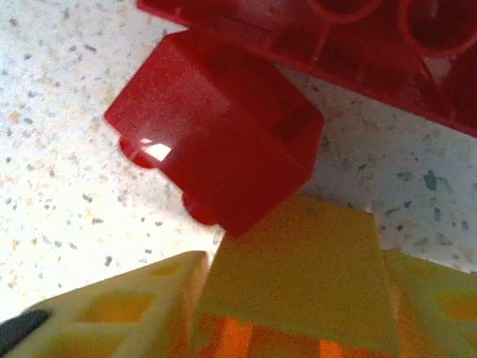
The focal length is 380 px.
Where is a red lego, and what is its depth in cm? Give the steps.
Pixel: (207, 114)
Opposite edges: (146, 61), (290, 194)
Apparent span = sqrt((290 - 146)^2 + (194 - 61)^2) = 196 px
Physical span ≈ 3.2 cm
Distance from the camera = focal length * physical span / apparent span = 380 * 3.2 / 196 = 6.2 cm
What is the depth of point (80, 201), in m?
0.110
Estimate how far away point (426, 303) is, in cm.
6.5
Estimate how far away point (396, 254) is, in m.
0.086
